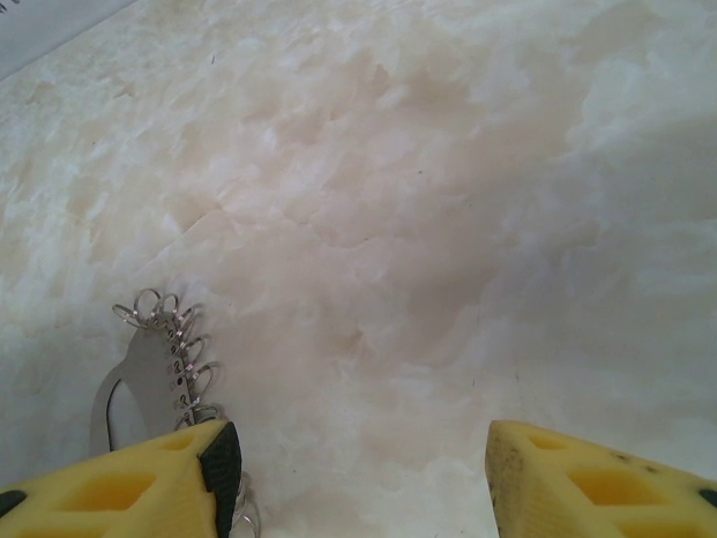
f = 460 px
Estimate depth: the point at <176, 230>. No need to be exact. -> 11 inches
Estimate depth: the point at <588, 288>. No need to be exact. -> 7 inches
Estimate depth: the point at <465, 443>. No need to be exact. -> 7 inches
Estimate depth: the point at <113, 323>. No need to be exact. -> 11 inches
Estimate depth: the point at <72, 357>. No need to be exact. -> 12 inches
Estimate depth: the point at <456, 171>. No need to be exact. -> 8 inches
